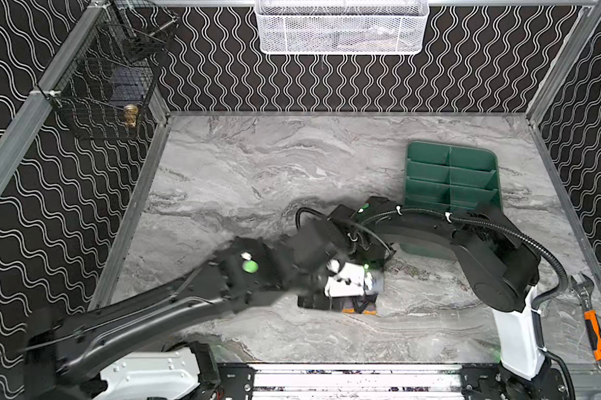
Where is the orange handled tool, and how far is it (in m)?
(593, 326), 0.822 m
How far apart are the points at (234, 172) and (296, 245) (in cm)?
60.8
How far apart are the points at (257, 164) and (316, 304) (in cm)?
56.3
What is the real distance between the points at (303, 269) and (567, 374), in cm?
55.5
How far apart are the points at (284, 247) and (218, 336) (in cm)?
42.4
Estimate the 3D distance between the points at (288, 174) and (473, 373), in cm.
63.4
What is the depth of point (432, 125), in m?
1.208
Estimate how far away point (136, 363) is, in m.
0.541
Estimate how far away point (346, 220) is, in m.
0.787
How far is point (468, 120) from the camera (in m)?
1.220
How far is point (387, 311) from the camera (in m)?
0.854
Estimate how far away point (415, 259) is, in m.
0.930
